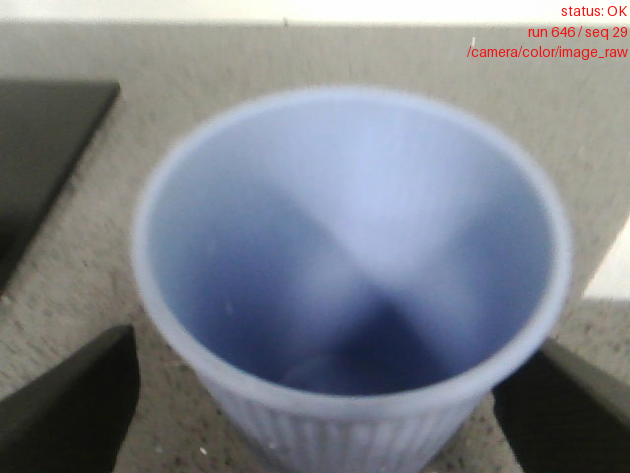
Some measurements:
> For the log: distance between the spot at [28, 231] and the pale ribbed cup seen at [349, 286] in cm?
17.1 cm.
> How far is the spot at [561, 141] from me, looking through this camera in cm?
29.5 cm.
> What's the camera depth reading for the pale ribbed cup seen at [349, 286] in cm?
15.7 cm.
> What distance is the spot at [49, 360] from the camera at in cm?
19.2 cm.
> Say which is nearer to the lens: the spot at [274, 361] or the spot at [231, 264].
The spot at [231, 264].
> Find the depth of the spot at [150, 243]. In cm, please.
9.1 cm.
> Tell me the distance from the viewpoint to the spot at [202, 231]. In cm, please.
11.2 cm.
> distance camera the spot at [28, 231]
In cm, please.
23.6 cm.
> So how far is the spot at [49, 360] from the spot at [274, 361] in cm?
9.5 cm.
